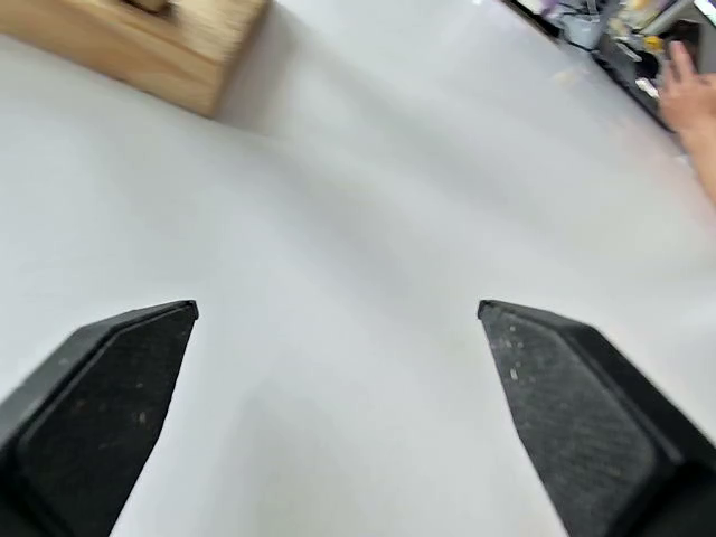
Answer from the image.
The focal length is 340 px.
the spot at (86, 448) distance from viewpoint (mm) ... 59
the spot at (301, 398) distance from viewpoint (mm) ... 125
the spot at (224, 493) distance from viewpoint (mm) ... 101
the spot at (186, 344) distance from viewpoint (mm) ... 93
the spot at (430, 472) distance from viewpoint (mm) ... 135
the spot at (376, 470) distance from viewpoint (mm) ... 125
